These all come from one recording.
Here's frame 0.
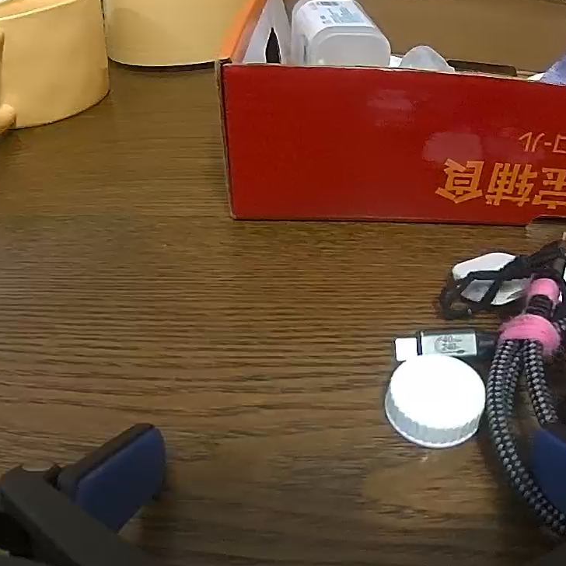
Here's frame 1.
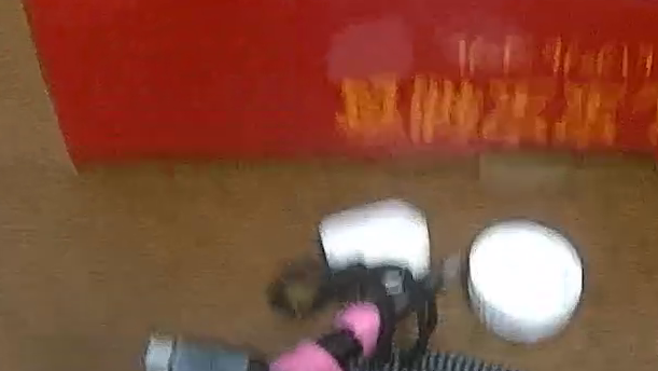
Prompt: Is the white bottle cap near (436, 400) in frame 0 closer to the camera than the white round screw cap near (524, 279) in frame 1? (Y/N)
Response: Y

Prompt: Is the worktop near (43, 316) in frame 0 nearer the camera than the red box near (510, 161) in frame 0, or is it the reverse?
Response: worktop

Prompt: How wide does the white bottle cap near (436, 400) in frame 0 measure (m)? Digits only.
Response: 0.029

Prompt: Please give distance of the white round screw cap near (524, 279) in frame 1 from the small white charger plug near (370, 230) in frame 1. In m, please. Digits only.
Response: 0.043

